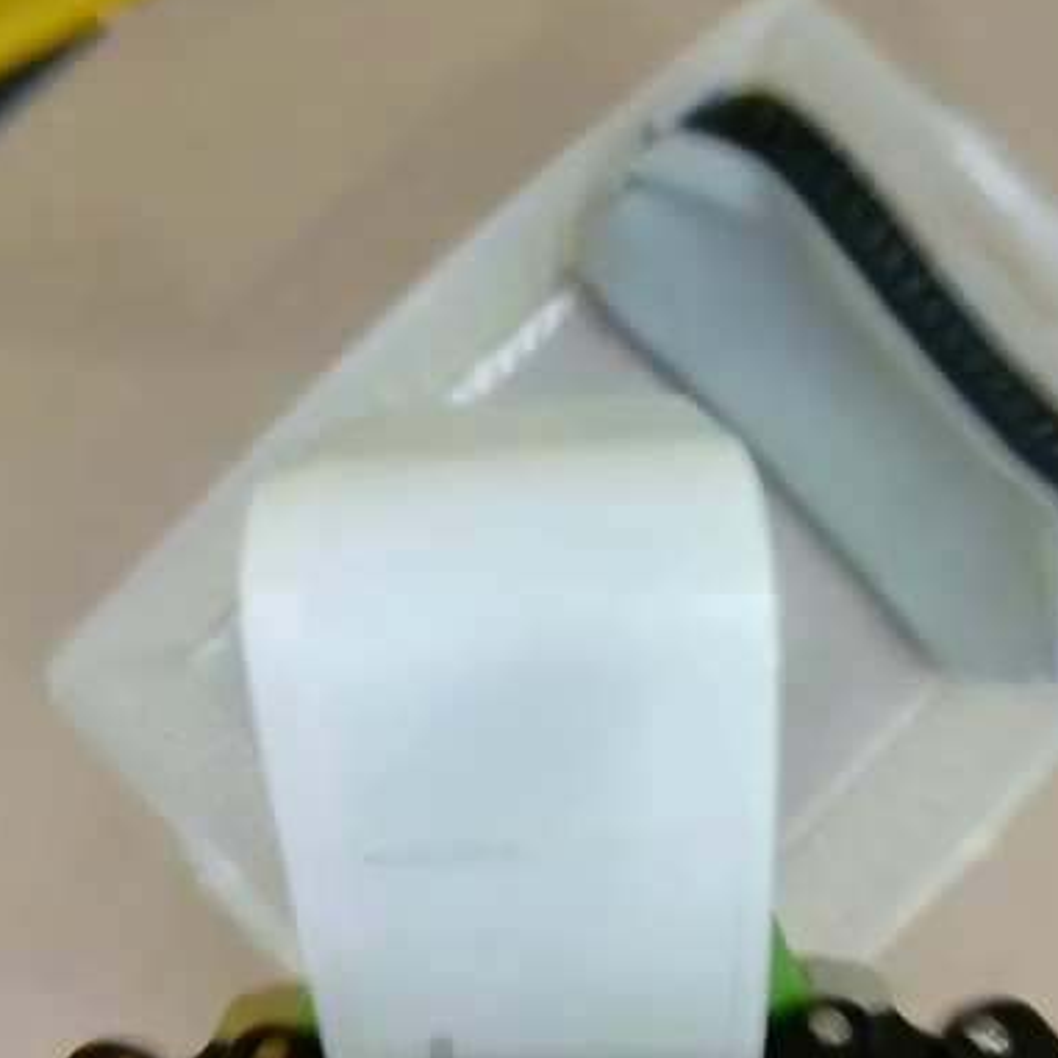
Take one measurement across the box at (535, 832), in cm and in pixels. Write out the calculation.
True size ≈ 4.6 cm
Endpoints: (279, 849), (775, 818)
Apparent size = √((775 - 279)² + (849 - 818)²) = 497 px
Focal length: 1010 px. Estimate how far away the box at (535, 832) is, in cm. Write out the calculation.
Distance = focal length × true size / apparent size = 1010 × 4.6 / 497 = 9.3 cm
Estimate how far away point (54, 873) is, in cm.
33.1
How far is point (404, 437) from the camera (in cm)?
9.8
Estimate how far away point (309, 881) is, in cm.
9.1
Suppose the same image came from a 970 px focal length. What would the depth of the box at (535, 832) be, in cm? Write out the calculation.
Distance = focal length × true size / apparent size = 970 × 4.6 / 497 = 9.0 cm
